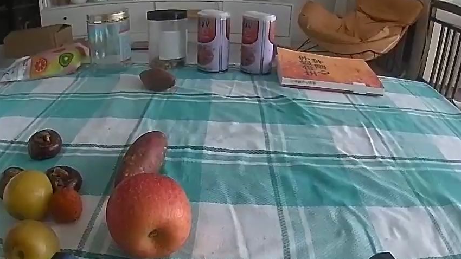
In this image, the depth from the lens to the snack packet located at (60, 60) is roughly 616 mm.
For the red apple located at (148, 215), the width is 64 mm.
